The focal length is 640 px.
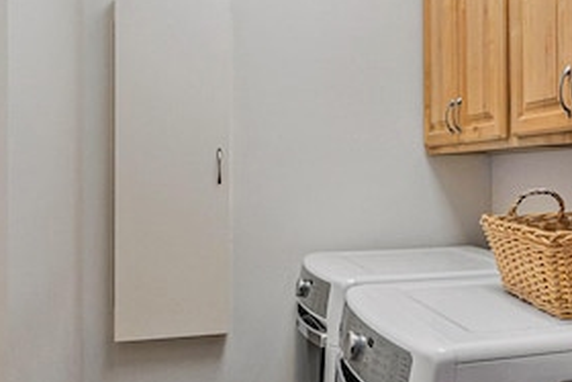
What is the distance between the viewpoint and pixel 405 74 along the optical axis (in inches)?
103

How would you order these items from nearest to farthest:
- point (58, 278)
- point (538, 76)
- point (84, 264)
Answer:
point (538, 76)
point (58, 278)
point (84, 264)

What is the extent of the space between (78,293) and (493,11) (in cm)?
168

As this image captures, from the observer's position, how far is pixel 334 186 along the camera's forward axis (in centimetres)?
259

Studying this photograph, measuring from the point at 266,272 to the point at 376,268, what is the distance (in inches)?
24.7

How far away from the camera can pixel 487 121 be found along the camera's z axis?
1.99m

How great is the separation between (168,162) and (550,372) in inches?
65.5

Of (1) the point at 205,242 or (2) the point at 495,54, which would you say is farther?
(1) the point at 205,242

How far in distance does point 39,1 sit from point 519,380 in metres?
1.48

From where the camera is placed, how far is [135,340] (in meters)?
2.45

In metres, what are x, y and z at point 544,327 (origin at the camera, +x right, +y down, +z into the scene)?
(0.51, 0.27, 1.19)

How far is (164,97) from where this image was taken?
245 centimetres

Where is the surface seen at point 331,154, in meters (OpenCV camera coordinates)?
(0.20, -0.15, 2.59)

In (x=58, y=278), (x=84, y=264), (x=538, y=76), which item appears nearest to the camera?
(x=538, y=76)

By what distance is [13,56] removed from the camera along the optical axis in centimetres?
154

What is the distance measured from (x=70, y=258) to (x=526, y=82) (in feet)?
5.01

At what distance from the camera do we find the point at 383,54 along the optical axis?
8.56 ft

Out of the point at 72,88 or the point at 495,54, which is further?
the point at 72,88

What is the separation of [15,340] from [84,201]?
935 millimetres

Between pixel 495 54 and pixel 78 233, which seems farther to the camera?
pixel 78 233

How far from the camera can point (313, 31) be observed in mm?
2581

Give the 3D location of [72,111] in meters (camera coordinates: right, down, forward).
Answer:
(-0.65, -0.26, 2.25)

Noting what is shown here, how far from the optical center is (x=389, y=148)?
2609 mm
